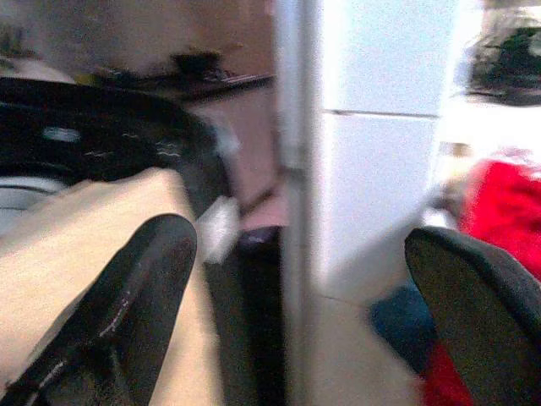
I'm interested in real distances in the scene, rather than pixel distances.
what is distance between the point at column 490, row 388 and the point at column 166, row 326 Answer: Just about 6.9 centimeters.
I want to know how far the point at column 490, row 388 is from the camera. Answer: About 6.7 centimeters from the camera.
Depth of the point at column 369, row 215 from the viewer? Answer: 45.8 centimeters from the camera.
